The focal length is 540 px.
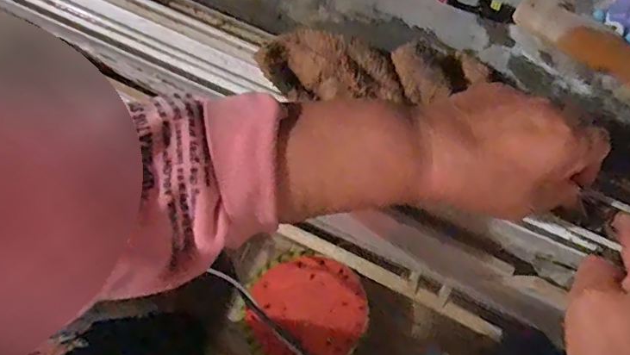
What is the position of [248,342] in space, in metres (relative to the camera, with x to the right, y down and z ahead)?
(-0.130, 0.326, 1.121)

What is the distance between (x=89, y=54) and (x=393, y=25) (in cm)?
27.1

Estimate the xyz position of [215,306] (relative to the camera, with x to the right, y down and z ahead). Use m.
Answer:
(-0.202, 0.262, 1.155)

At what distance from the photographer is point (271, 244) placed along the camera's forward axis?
1.293 meters

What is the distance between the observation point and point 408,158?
307 mm

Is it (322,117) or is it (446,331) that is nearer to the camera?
(322,117)

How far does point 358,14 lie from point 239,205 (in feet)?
0.792

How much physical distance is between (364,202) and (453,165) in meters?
0.056

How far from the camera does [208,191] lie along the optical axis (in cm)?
28.5

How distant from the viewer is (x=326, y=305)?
111.3 centimetres

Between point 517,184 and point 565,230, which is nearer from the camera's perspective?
point 517,184

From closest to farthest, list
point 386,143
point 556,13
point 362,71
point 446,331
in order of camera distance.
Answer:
point 386,143
point 362,71
point 556,13
point 446,331

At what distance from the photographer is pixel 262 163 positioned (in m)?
0.285

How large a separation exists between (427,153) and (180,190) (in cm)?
13.9

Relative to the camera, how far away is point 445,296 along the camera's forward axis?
1.021m

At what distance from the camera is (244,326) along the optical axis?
3.711 feet

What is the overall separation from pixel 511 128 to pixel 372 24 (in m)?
0.190

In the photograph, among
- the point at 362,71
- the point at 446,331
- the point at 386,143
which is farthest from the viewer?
the point at 446,331

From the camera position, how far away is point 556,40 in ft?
1.446

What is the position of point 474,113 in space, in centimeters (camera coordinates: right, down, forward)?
(9.9, -4.0, 32.5)

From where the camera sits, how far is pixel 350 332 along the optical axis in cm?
111.0

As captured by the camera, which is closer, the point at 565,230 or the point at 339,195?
the point at 339,195

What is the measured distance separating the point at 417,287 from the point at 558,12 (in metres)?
0.686
